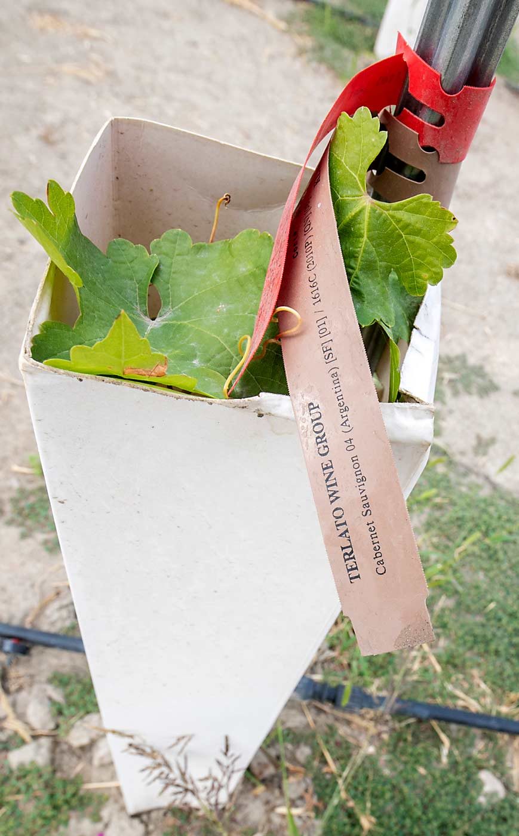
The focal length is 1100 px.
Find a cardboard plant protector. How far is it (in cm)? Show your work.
Position in the image: (212, 459)
Edges: (224, 798), (247, 154)
Size in pixels = sqrt((247 - 224)^2 + (798 - 154)^2) = 644 px
True size ≈ 17.3 cm
Distance from the camera = focal length * true size / size in pixels = 1100 * 17.3 / 644 = 29.5 cm
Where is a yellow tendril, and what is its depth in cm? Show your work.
Position in the image: (265, 344)
Edges: (223, 387), (296, 311)
Size in pixels = sqrt((296 - 223)^2 + (387 - 311)^2) = 105 px
True size ≈ 2.7 cm
Distance from the camera = focal length * true size / size in pixels = 1100 * 2.7 / 105 = 28.3 cm
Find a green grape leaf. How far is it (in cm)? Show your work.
Position in the image: (183, 291)
Edges: (18, 215), (278, 346)
Size in pixels = sqrt((278 - 18)^2 + (346 - 215)^2) = 291 px
True size ≈ 7.8 cm
Distance from the camera = focal length * true size / size in pixels = 1100 * 7.8 / 291 = 29.5 cm
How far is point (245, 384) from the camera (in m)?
0.289
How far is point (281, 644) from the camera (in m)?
0.364
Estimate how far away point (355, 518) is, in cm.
26.1
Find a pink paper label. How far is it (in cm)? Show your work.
Position in the image: (349, 439)
Edges: (324, 154), (391, 648)
Size in pixels = sqrt((391 - 324)^2 + (648 - 154)^2) = 499 px
True size ≈ 11.8 cm
Distance from the camera = focal length * true size / size in pixels = 1100 * 11.8 / 499 = 26.0 cm
